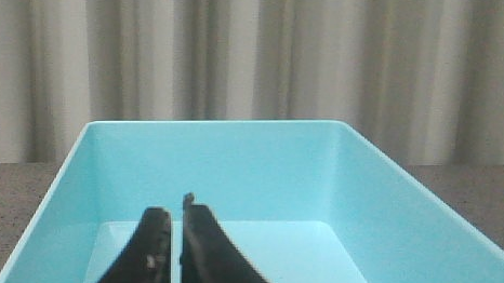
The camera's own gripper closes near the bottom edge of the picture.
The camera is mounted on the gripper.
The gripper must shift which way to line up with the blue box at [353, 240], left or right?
right

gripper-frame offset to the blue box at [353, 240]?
right 15.1 centimetres, down 17.7 centimetres, forward 28.0 centimetres

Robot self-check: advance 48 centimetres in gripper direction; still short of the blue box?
no

